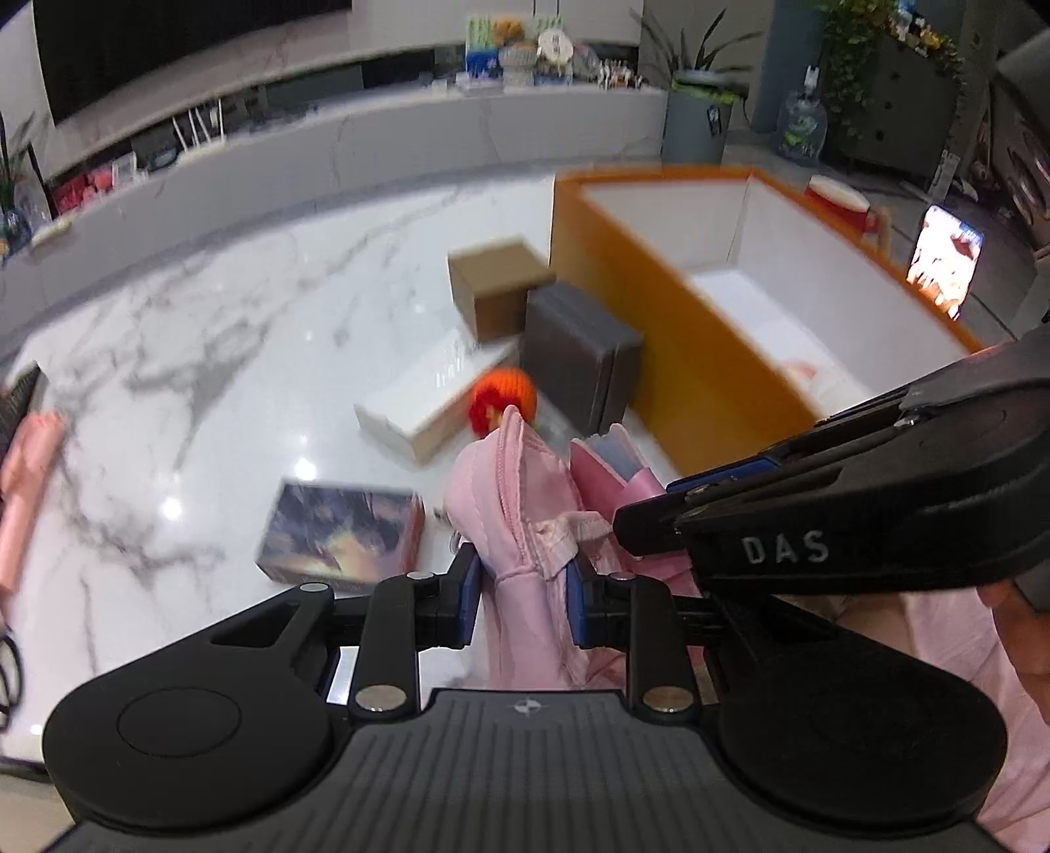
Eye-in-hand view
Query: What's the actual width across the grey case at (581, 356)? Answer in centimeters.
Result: The estimated width of the grey case at (581, 356) is 8.1cm.
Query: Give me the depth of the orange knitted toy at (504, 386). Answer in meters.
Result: The z-distance from the camera to the orange knitted toy at (504, 386) is 0.282m.
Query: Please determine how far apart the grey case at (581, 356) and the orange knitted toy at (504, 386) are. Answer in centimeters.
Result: distance from the grey case at (581, 356) to the orange knitted toy at (504, 386) is roughly 4.7cm
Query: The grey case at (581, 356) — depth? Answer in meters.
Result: In this image, the depth of the grey case at (581, 356) is roughly 0.272m.
